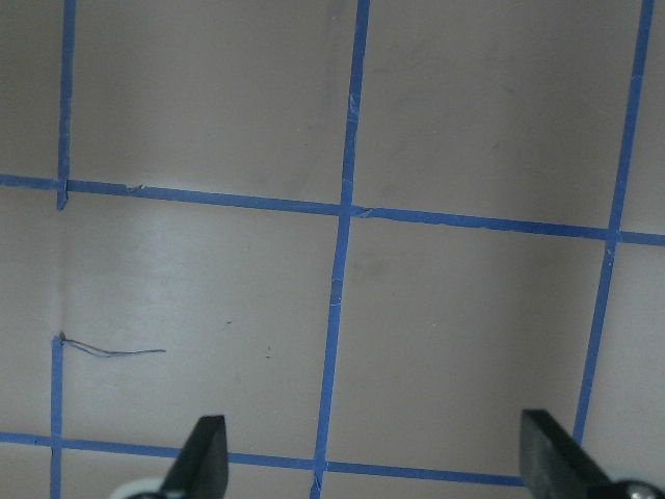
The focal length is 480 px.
Quick one: depth of point (31, 479)? Reply in plain English.
The camera is 17.9 inches from point (31, 479).
depth from camera for point (158, 61)
Reply in plain English.
Maybe 16.0 inches.
In this picture, how far from the camera is point (19, 165)? Reply in plain English.
The camera is 16.4 inches from point (19, 165).
What is the Euclidean distance between point (384, 87) and point (277, 371)? Reply in plain English.
Close to 10.6 inches.
Along the viewing direction, how far away is point (216, 384)? Reply in plain English.
It's about 17.5 inches away.
Along the viewing direction, how far away is point (459, 188)? Reply in plain English.
16.6 inches, roughly.
